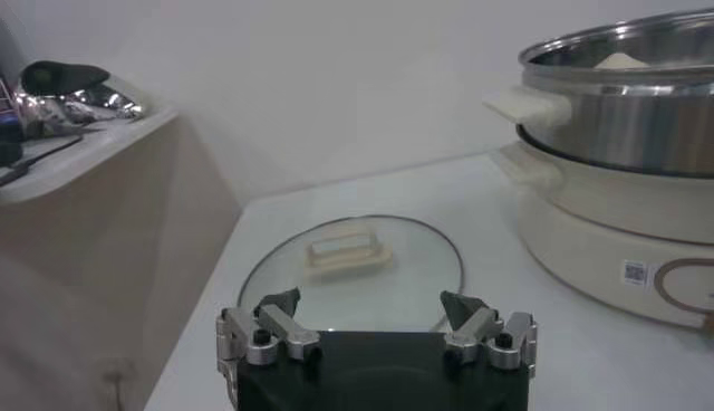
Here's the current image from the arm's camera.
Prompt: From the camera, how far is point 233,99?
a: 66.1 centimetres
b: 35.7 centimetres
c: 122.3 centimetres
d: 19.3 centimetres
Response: a

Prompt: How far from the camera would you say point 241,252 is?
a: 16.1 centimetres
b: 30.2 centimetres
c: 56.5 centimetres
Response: c

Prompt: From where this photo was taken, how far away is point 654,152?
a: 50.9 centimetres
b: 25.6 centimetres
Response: b

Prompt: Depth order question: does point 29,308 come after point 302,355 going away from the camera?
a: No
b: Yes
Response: b

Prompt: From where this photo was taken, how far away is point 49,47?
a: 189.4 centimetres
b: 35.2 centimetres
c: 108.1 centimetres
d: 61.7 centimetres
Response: d

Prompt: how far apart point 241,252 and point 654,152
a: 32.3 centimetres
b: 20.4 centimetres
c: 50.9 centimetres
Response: c

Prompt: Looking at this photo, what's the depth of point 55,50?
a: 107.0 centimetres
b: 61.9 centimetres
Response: b

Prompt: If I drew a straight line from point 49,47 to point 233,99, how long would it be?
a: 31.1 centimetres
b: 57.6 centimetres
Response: a

